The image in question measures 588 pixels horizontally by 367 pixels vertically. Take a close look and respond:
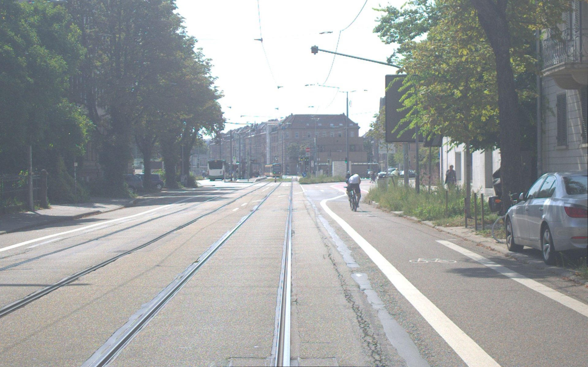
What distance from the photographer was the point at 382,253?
757 inches

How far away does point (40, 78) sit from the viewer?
37.1m

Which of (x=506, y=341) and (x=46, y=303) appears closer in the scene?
(x=506, y=341)

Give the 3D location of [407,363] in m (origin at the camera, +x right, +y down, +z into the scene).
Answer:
(0.91, 1.44, 8.24)

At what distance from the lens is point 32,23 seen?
128 ft

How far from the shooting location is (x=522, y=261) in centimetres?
1775

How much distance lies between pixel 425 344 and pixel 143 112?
58626 millimetres

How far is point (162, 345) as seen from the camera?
9.26 meters

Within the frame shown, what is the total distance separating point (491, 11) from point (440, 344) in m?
14.4

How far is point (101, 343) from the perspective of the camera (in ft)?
30.7

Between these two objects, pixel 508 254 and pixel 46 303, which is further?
pixel 508 254

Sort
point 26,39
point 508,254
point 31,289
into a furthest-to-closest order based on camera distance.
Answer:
point 26,39 > point 508,254 > point 31,289

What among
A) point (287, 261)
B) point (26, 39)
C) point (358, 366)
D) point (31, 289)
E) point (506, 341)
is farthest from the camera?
point (26, 39)

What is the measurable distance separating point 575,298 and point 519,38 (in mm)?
11030

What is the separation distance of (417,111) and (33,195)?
1739 centimetres

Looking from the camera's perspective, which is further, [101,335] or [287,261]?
[287,261]

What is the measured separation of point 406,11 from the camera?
130 ft

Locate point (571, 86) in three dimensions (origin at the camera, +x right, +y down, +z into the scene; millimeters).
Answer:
(8559, -2847, 32176)

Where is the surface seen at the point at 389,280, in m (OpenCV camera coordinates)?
(1.34, 1.39, 14.49)

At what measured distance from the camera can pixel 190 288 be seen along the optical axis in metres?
13.8

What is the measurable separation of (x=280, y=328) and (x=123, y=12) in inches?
2145

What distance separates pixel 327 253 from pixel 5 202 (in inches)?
926

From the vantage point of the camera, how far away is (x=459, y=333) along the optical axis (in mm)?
9996
